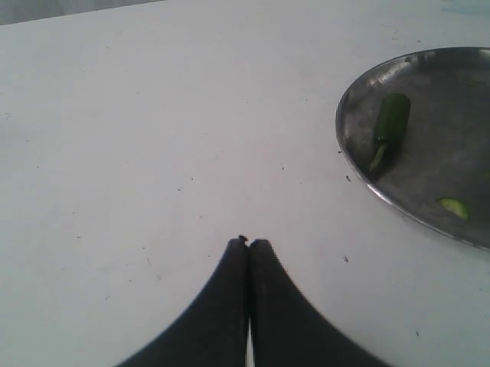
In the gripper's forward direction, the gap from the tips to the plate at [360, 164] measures 18.9 centimeters.
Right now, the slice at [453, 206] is 21.1 centimeters from the gripper tips.
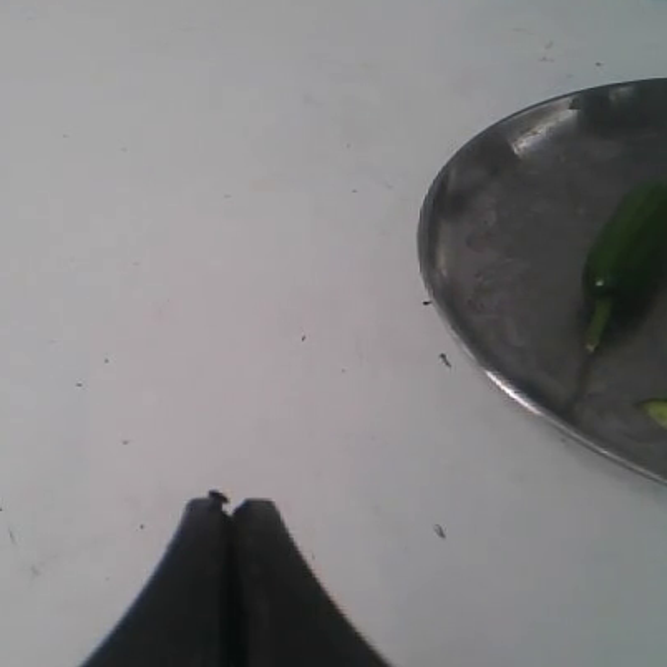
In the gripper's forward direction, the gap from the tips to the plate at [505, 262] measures 22.6 centimeters.
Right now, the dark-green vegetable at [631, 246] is 25.6 centimeters from the gripper tips.
